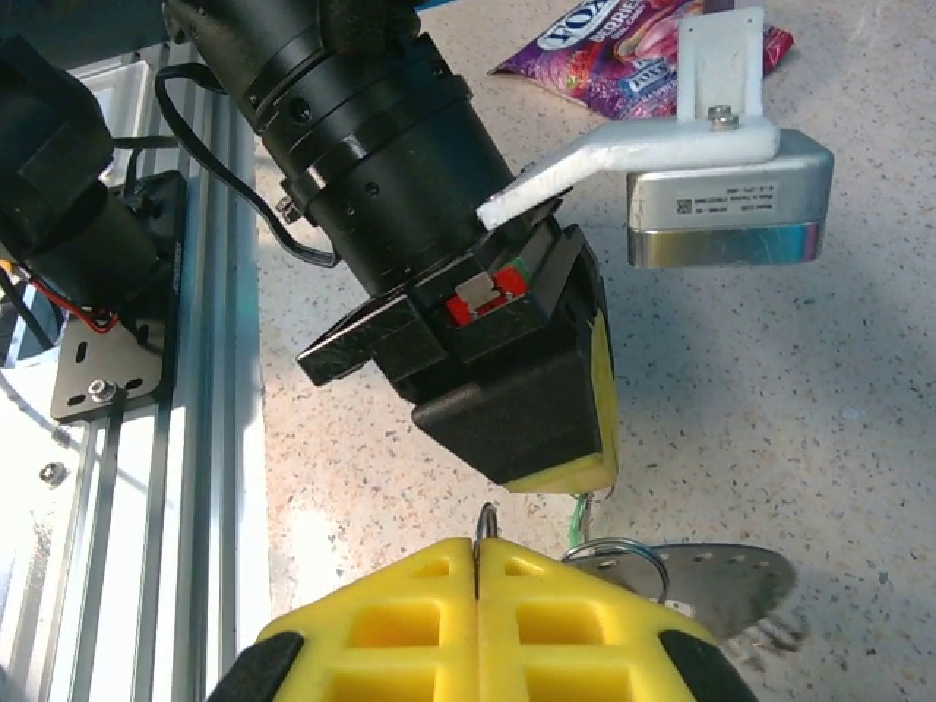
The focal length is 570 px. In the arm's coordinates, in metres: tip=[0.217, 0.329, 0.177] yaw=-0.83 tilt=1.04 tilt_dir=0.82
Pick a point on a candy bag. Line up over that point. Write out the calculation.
Candy bag: at (606, 57)
Spot straight below the gripper: (532, 663)
Offset right in the picture ≈ 0.074 m
Offset up in the picture ≈ 0.358 m
Picture right, in the arm's axes = (cos(yaw), sin(yaw)) = (cos(-0.83), sin(-0.83)) = (0.675, -0.738)
Picture up, in the arm's axes = (-sin(yaw), cos(yaw)) = (0.738, 0.675)
Move = offset right * picture right + offset up * picture up = 0.074 * (0.675, -0.738) + 0.358 * (0.738, 0.675) = (0.314, 0.187) m
Target = tip + move = (0.217, 0.329) + (0.314, 0.187) = (0.531, 0.516) m
Distance to move = sqrt(0.314^2 + 0.187^2) = 0.365 m
Lined up before moving (within 0.02 m)? 0.365 >= 0.02, so no
